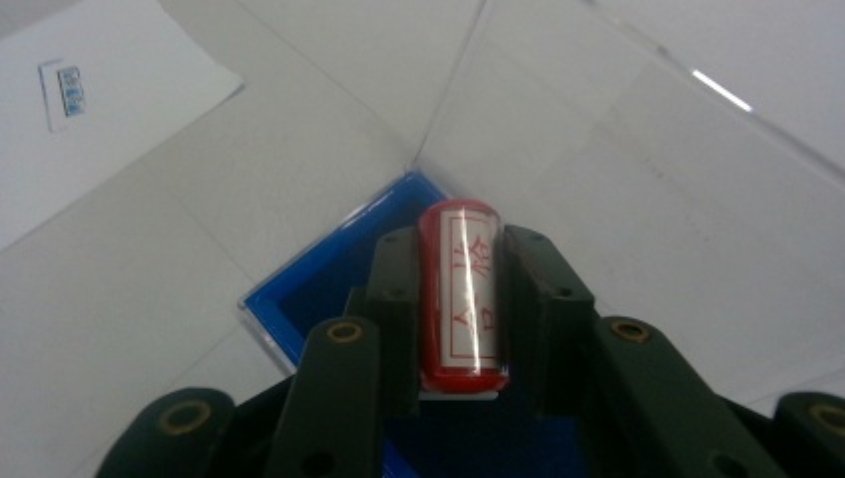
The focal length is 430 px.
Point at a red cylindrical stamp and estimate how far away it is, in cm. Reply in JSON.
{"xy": [459, 224], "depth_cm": 9.6}
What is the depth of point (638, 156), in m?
0.203
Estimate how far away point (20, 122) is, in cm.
19.6
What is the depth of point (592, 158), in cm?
20.1
